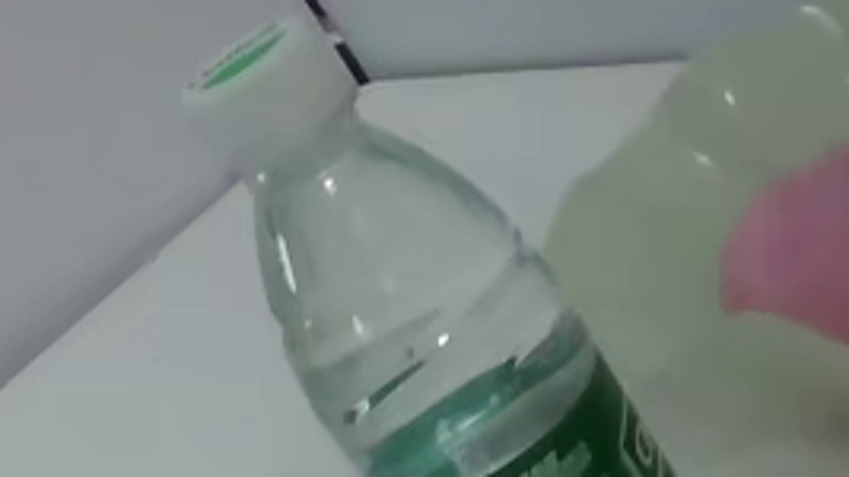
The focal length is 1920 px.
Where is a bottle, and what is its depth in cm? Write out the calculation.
Pixel: (469, 395)
Endpoints: (347, 456), (572, 311)
Apparent span = sqrt((572 - 347)**2 + (456 - 311)**2) = 268 px
Physical span ~ 5.7 cm
Distance = focal length * physical span / apparent span = 1920 * 5.7 / 268 = 40.8 cm
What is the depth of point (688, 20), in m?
0.75
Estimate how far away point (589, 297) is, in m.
0.54
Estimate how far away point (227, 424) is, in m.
0.73
